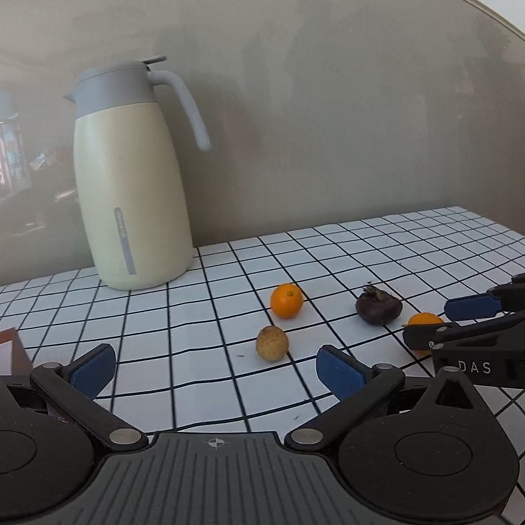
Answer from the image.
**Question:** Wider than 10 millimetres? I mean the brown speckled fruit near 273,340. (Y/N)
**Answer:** Y

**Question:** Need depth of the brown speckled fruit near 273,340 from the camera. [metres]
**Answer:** 0.228

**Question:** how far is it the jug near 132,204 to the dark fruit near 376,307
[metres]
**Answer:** 0.268

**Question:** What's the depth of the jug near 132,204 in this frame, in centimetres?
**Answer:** 32.7

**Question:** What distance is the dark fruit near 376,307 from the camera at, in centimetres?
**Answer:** 24.5

